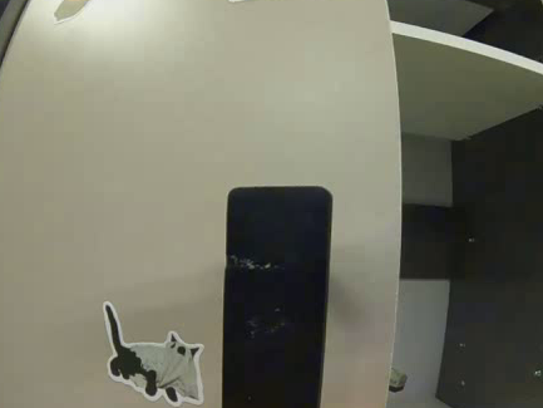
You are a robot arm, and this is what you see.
1. Find the difference in distance from the camera, pixel x=389, y=57 versus pixel x=378, y=362. I need it in centimetres.
around 3 centimeters
2. For this image, determine the depth of pixel x=108, y=249. I need it in centimetres.
around 14 centimeters
3. How far from the camera would you say pixel x=271, y=148 is? I need it in centimetres.
around 16 centimeters
4. Depth of pixel x=34, y=350 from the viewer? I need it in centimetres.
around 13 centimeters
5. Guess how far pixel x=79, y=318 is from the lens. I need it in centimetres.
around 14 centimeters
6. Report the depth value at pixel x=63, y=386. I need it in centimetres.
around 13 centimeters
